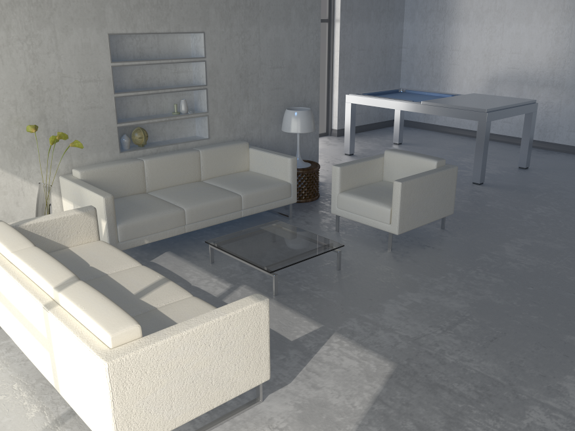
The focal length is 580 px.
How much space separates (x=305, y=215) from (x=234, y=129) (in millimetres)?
1132

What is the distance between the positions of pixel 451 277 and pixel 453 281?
7 cm

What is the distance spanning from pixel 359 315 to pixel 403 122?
5441 millimetres

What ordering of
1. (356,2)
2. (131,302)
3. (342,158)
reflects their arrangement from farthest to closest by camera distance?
(356,2)
(342,158)
(131,302)

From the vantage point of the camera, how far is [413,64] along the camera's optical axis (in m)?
9.73

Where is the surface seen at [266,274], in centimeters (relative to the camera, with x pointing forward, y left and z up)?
(431, 16, -44)

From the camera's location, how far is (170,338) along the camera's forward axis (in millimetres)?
2346

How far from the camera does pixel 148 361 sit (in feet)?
7.53

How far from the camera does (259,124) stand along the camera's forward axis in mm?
6022

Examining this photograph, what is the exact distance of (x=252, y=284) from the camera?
4.17m

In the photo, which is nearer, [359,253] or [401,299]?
[401,299]

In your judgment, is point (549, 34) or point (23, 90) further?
point (549, 34)

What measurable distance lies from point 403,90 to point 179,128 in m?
3.99

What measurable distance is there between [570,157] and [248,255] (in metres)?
5.66

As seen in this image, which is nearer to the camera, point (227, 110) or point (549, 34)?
point (227, 110)

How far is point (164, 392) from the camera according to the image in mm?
2387

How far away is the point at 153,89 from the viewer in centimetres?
513

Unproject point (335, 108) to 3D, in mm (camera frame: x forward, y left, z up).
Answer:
(9153, -754, 1677)

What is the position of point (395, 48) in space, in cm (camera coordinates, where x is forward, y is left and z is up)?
(968, -179, 278)

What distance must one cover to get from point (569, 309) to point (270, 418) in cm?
221

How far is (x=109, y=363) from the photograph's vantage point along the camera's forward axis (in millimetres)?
2181

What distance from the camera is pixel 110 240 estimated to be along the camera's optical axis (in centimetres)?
428

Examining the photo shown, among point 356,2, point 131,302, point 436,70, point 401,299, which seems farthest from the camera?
point 436,70
